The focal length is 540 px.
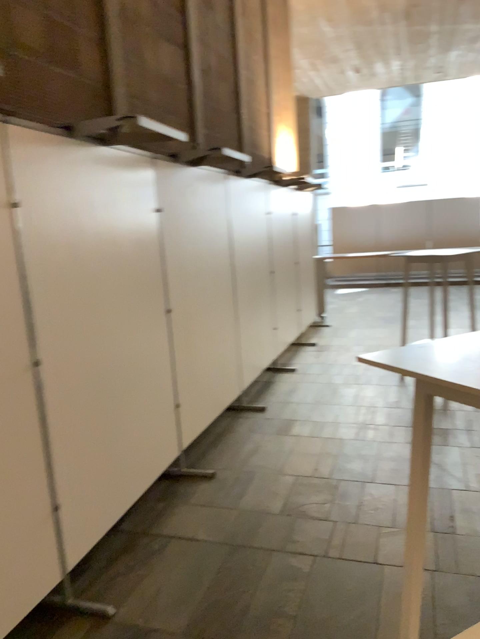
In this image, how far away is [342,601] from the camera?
2152 mm

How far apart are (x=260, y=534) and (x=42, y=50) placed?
2.54 metres

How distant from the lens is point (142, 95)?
348 cm

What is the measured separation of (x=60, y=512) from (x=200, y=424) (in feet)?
5.36

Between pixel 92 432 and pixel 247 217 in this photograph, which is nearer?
pixel 92 432

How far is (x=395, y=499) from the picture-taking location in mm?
2932

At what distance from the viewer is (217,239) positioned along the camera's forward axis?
3.99 metres

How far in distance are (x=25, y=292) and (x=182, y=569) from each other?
4.67ft

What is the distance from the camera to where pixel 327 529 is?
8.74 ft

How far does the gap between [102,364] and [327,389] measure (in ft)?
9.22

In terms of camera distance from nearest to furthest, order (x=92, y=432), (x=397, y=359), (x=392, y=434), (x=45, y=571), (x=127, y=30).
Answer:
(x=397, y=359) < (x=45, y=571) < (x=92, y=432) < (x=127, y=30) < (x=392, y=434)

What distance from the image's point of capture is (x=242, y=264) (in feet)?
14.2

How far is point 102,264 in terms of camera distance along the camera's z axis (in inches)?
99.6

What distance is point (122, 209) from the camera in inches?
107

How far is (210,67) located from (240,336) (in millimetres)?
2149

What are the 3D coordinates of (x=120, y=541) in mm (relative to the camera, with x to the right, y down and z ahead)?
(-598, 1154, 2703)

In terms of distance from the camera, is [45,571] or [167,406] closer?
[45,571]

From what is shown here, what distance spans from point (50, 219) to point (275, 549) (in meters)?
1.80

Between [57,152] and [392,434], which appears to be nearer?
[57,152]

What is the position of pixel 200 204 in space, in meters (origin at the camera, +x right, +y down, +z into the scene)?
(-0.27, -0.75, 3.71)

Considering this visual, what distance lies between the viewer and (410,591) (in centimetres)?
139

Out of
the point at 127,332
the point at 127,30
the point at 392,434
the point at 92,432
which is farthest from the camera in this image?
the point at 392,434

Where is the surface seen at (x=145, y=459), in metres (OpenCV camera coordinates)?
(-0.52, 0.82, 2.99)
